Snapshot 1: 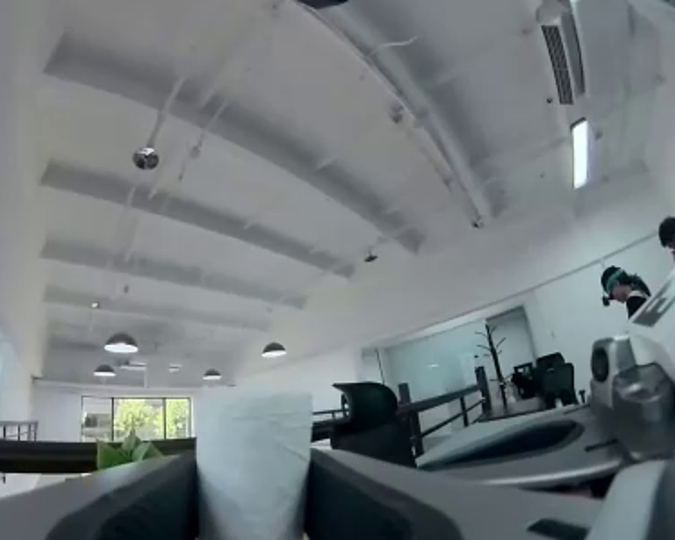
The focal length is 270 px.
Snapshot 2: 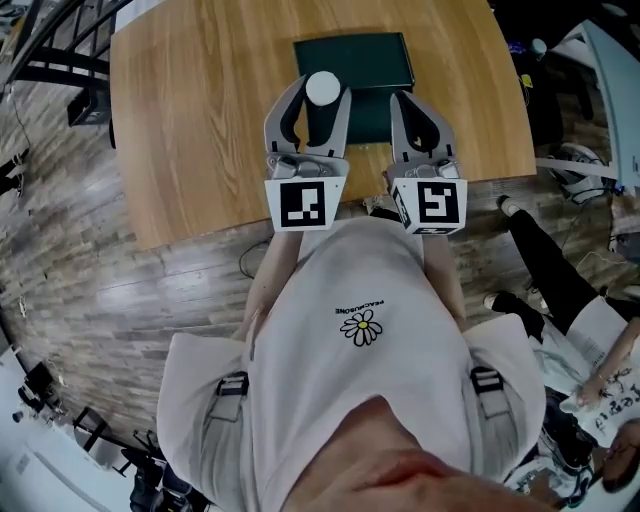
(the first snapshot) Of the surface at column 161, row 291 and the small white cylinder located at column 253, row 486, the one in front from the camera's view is the small white cylinder located at column 253, row 486.
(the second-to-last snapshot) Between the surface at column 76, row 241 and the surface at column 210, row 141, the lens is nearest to the surface at column 210, row 141.
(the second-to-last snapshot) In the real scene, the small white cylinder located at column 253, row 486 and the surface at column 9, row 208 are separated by 2.97 metres, point to point.
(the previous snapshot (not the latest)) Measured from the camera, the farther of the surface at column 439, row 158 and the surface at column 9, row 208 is the surface at column 439, row 158.
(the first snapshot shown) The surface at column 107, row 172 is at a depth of 2.22 metres.
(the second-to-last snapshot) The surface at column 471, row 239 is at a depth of 4.63 metres.
